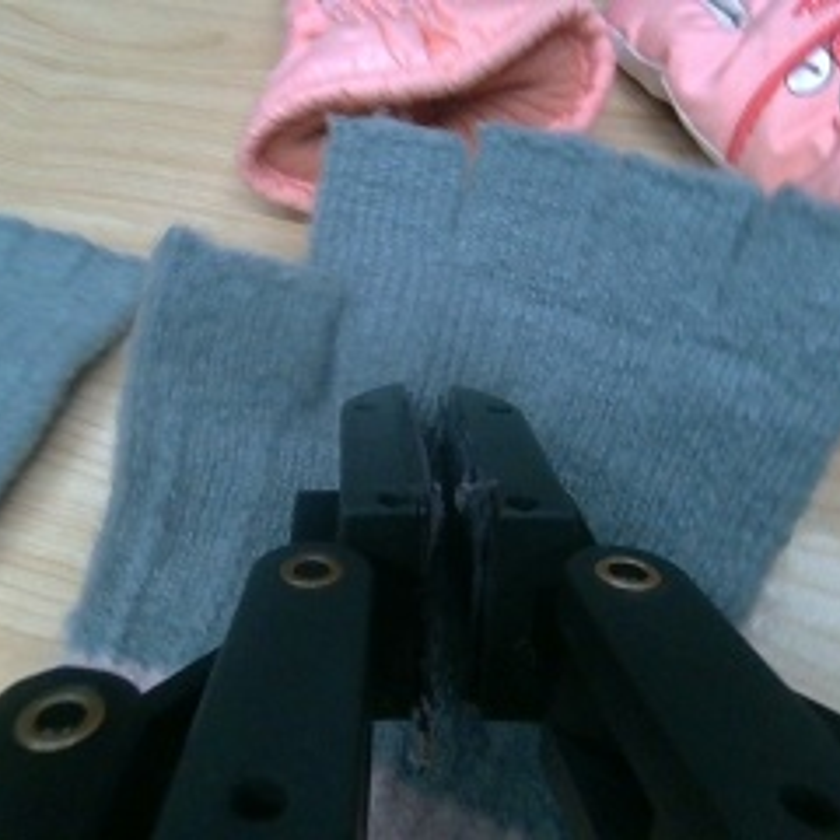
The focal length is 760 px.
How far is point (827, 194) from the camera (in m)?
0.180
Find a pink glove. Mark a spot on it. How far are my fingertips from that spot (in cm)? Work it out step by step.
Where the fingertips would meet: pixel (408, 463), depth ≈ 11.2 cm
Pink glove: pixel (456, 64), depth ≈ 18.7 cm
Ahead = object depth - fingertip depth = 18.7 - 11.2 = 7.5 cm
Right of the fingertips ≈ 1.8 cm
Down from the fingertips ≈ -9.4 cm
Distance = sqrt(ahead^2 + right^2 + down^2) = sqrt(7.5^2 + 1.8^2 + (-9.4)^2) = 12.2 cm
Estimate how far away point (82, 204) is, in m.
0.238
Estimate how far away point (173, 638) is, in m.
0.147
